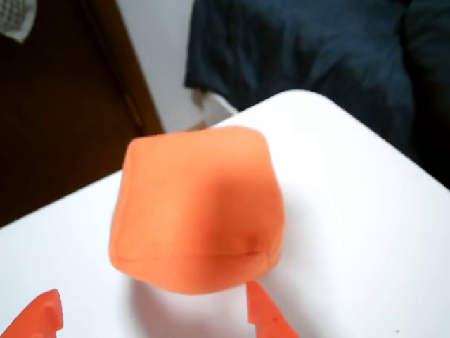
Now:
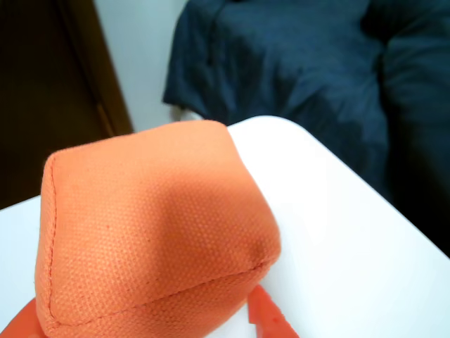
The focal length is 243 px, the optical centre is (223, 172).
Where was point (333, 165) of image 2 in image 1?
[359, 126]
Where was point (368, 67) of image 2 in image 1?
[391, 30]
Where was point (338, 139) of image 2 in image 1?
[363, 105]
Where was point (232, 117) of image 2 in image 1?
[254, 94]
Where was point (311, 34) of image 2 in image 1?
[330, 1]
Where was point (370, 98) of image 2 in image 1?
[394, 61]
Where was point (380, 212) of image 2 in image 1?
[404, 164]
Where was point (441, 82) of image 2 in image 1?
out of view
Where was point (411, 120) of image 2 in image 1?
[435, 80]
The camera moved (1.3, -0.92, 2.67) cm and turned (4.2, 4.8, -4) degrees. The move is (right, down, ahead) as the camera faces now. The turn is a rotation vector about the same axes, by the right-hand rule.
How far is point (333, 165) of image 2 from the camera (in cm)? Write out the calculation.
Same point in image 1: (359, 126)
Lens distortion: small
With the camera's turn undone = (359, 126) rotated by (-4.2, -4.8, 4) degrees = (334, 154)
Shift in y = 154 − 165 = -11 px
Pixels from centre = 154 − 172 = -18 px
Depth = (focal length × move down − pixels from centre × move ahead) / shift = (243 × (-0.92) − (-18) × 2.67) / (-11) = (-223.56 − (-48.06)) / (-11) = -175.5 / (-11) = 16.0 cm
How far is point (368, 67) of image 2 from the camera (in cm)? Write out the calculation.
Same point in image 1: (391, 30)
Lens distortion: small
With the camera's turn undone = (391, 30) rotated by (-4.2, -4.8, 4) degrees = (365, 70)
Shift in x = 365 − 368 = -3 px, too small to triangulate
Depth by eye ≈ 36.1 cm
